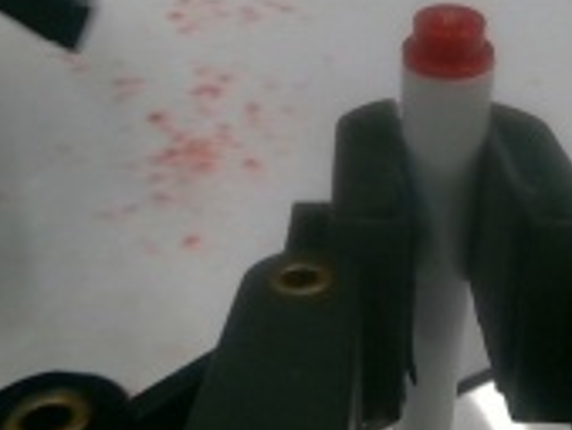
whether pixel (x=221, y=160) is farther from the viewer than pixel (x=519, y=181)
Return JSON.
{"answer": true}
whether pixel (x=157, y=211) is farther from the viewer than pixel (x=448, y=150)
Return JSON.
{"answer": true}
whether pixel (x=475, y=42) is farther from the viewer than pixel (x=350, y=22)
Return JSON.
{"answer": false}
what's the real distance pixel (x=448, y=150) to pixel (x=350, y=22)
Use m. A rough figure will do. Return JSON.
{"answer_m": 0.19}
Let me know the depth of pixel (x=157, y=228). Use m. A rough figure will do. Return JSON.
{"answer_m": 0.21}
